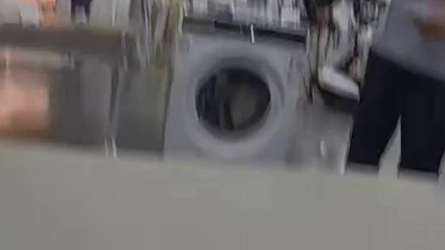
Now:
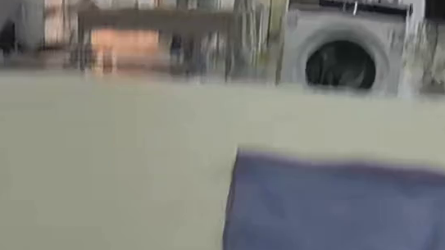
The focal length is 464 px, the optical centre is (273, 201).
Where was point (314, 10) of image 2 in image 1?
[209, 33]
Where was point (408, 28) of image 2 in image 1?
[306, 53]
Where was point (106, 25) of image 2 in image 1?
out of view
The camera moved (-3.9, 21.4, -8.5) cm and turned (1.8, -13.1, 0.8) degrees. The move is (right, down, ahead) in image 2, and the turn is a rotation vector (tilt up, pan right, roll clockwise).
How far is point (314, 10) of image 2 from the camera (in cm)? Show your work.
Match in image 1: (209, 33)
Lens distortion: too large to triangulate
Depth by eye ≈ 205.5 cm
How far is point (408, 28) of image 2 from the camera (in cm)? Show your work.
Match in image 1: (306, 53)
Lens distortion: too large to triangulate
Depth by eye ≈ 211.3 cm
